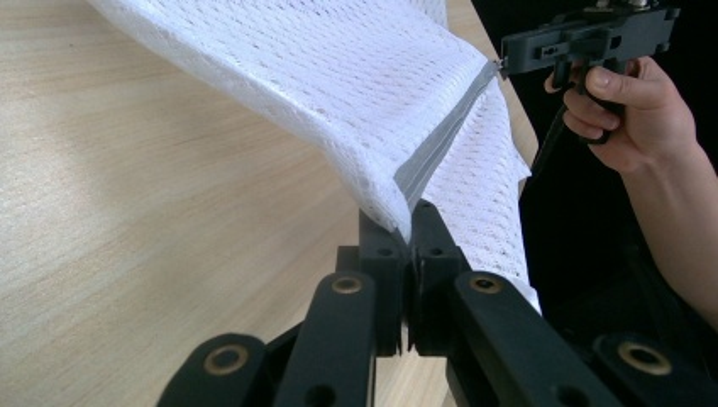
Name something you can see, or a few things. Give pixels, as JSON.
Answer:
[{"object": "mesh bag", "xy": [339, 77]}]

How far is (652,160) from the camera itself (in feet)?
0.97

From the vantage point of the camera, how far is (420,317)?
0.08 m

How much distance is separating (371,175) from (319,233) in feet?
0.25

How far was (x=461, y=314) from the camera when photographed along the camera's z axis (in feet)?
0.22

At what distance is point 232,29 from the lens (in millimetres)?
138

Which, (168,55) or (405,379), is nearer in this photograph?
(168,55)

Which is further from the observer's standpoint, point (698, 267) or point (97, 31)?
point (698, 267)

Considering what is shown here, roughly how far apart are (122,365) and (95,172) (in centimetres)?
5.6

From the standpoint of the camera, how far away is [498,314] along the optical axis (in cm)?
6.2

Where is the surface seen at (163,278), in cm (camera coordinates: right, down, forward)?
(-6.1, 2.3, 11.4)

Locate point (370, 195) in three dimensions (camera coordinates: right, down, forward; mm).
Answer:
(3, -2, 99)

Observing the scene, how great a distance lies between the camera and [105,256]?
0.341 feet

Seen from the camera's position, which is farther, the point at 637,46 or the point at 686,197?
the point at 686,197

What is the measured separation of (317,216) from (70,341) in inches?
3.92

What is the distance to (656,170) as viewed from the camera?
299mm

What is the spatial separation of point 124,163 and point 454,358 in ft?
0.36

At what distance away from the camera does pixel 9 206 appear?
0.302 ft
